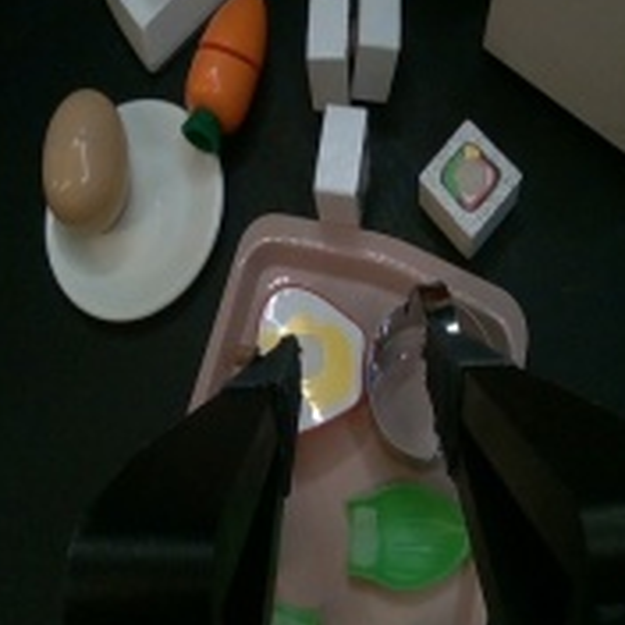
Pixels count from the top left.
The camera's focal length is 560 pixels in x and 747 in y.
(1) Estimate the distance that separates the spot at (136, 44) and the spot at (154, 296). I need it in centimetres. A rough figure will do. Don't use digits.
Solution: thirteen centimetres
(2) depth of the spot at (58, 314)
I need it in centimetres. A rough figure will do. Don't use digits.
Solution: thirty-one centimetres
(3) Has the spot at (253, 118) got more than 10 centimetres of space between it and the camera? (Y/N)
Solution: Y
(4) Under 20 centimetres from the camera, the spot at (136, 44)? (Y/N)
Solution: N
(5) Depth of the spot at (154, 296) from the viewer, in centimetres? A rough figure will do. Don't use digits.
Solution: thirty centimetres
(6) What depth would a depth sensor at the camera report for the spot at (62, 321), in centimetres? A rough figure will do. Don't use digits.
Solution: thirty-one centimetres
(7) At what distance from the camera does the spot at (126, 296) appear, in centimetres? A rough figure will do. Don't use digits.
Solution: thirty centimetres
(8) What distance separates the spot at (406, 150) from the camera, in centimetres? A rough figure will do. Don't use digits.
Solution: thirty-one centimetres
